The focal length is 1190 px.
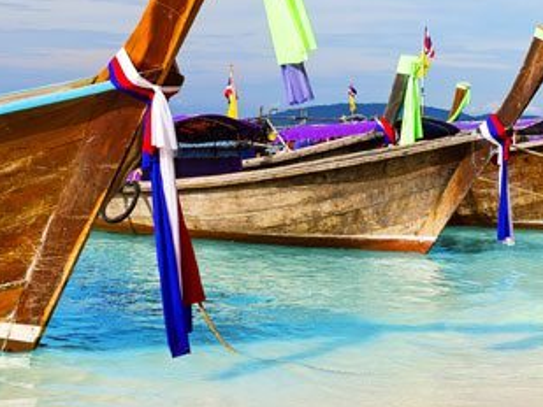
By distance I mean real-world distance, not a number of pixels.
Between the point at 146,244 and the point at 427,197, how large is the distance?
410 cm

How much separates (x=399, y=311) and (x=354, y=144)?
6639mm

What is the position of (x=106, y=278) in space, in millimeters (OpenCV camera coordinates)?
(-1671, 767, 12480)

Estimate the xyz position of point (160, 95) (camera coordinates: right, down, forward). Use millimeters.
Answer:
(-600, -594, 6688)

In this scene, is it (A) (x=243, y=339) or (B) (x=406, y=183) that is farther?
(B) (x=406, y=183)

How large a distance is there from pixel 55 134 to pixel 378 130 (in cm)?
997

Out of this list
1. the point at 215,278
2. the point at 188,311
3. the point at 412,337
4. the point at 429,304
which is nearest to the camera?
the point at 188,311

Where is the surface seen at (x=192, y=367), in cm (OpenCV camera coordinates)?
(-49, 105, 767)

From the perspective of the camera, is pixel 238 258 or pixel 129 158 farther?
pixel 238 258

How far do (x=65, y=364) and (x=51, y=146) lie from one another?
4.98 ft

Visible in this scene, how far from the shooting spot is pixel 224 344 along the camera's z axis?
8.02 metres

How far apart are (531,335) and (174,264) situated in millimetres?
3296

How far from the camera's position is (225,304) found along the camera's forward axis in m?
10.6

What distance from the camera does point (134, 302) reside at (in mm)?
10679

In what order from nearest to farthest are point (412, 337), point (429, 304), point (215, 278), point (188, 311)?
point (188, 311)
point (412, 337)
point (429, 304)
point (215, 278)

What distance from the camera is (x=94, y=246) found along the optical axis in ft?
51.8

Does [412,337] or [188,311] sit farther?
[412,337]

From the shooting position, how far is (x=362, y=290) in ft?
37.5

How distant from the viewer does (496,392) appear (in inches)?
264

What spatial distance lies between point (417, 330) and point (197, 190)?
20.2ft

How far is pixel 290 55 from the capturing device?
6.42 meters

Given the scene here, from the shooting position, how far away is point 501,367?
7531 mm

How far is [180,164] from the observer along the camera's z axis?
17598 millimetres
